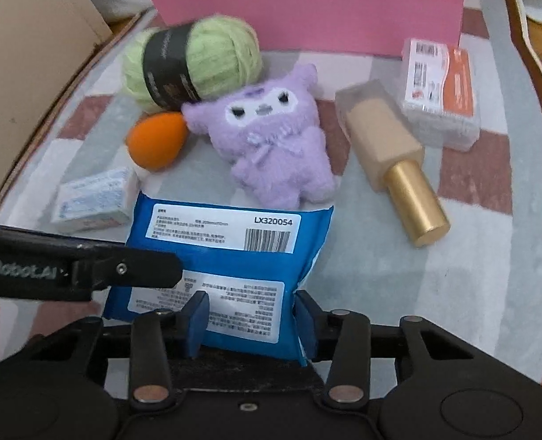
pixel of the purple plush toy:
274,139
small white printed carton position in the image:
92,201
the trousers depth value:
No trousers visible.
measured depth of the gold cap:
167 mm.
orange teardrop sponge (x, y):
157,139
